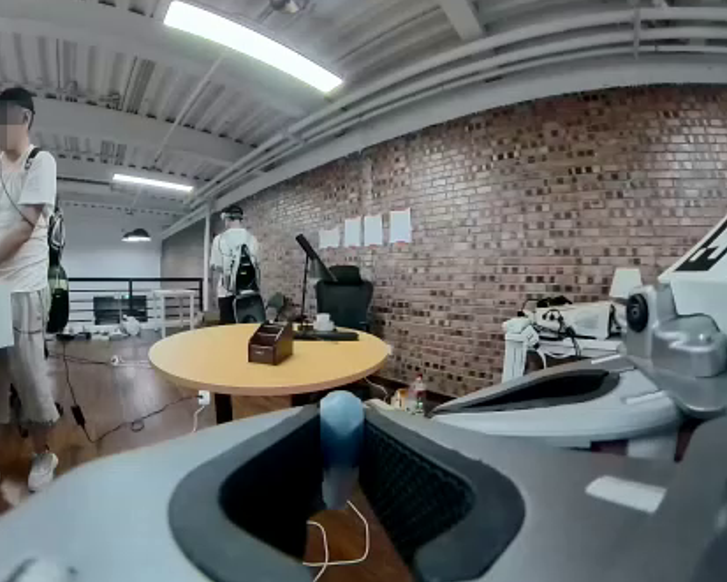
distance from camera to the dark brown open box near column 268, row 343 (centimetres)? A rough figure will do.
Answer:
87 cm.
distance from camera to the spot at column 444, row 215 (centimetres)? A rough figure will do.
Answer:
215 cm.
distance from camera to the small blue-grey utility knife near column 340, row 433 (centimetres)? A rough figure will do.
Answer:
10 cm.
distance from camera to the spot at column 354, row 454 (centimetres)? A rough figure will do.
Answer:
10 cm.
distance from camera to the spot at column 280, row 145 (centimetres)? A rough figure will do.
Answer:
287 cm.
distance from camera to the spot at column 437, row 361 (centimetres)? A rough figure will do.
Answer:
223 cm.
